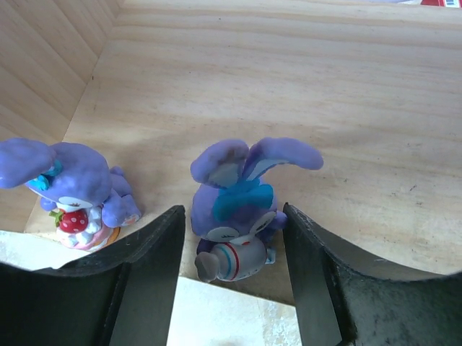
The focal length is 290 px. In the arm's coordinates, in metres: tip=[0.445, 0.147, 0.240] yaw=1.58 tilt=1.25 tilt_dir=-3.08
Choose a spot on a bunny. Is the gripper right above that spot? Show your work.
Bunny: at (236, 219)
Spot straight below the gripper: (234, 211)
Gap right in the image ≈ 0.006 m
Gap up in the image ≈ -0.011 m
Image right, in the arm's axes = (cos(yaw), sin(yaw)) = (cos(1.58), sin(1.58)) = (-0.009, 1.000)
Image up, in the arm's axes = (-sin(yaw), cos(yaw)) = (-1.000, -0.009)
Move = gap right · image right + gap up · image up = 0.006 · (-0.009, 1.000) + (-0.011) · (-1.000, -0.009) = (0.011, 0.006) m
Goal = tip + move = (0.445, 0.147) + (0.011, 0.006) = (0.456, 0.153) m
Distance to move = √(0.011² + 0.006²) = 0.013 m
Lined up (within 0.02 m)? 0.013 < 0.02, so yes
